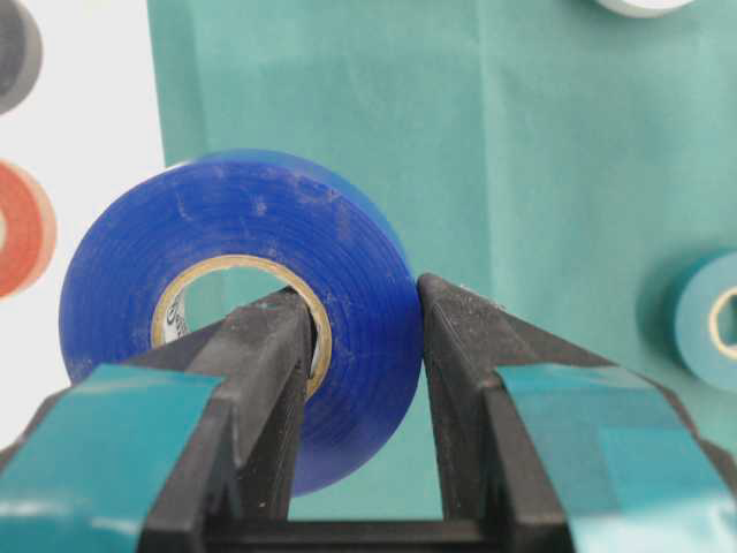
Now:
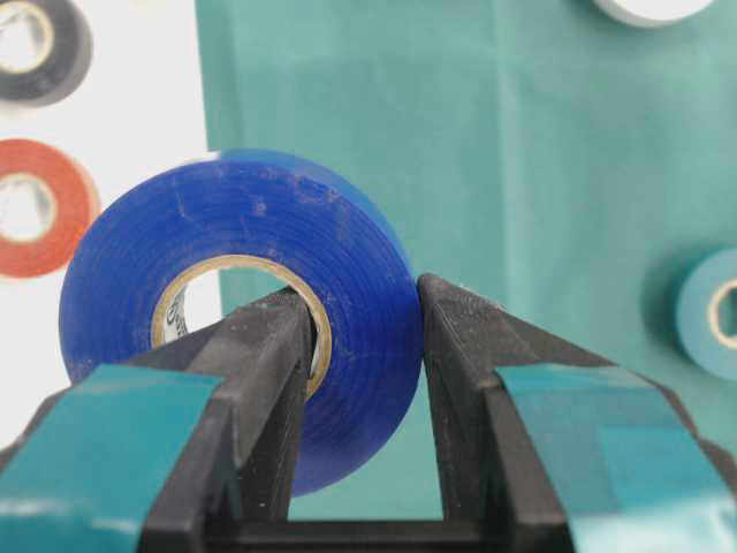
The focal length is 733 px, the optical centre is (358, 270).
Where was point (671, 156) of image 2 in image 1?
[668, 155]
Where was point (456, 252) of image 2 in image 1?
[440, 264]
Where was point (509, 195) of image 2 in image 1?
[495, 201]
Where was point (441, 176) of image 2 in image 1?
[422, 183]
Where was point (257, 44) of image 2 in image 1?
[220, 43]
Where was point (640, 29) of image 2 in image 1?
[633, 19]
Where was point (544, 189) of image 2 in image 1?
[532, 194]
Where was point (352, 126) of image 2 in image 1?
[326, 130]
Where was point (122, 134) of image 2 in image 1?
[77, 144]
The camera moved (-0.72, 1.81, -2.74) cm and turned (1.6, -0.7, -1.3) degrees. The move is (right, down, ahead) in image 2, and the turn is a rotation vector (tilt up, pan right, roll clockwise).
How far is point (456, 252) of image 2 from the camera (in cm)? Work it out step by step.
Same point in image 1: (440, 264)
Lens distortion: small
With the camera's turn undone = (440, 264) rotated by (-1.6, 0.7, 1.3) degrees = (449, 286)
Disparity in y = 286 - 252 = 34 px
Pixels from centre = 286 - 270 = 16 px
Depth = (focal length * move down - pixels from centre * move ahead) / disparity = (733 * 1.81 - 16 * (-2.74)) / 34 = (1326.73 - (-43.84)) / 34 = 1370.57 / 34 = 40.3 cm
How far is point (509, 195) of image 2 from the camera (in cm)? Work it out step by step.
Same point in image 1: (495, 201)
Lens distortion: small
With the camera's turn undone = (495, 201) rotated by (-1.6, 0.7, 1.3) degrees = (505, 225)
Disparity in y = 225 - 195 = 30 px
Pixels from centre = 225 - 270 = -45 px
Depth = (focal length * move down - pixels from centre * move ahead) / disparity = (733 * 1.81 - (-45) * (-2.74)) / 30 = (1326.73 - 123.3) / 30 = 1203.43 / 30 = 40.1 cm
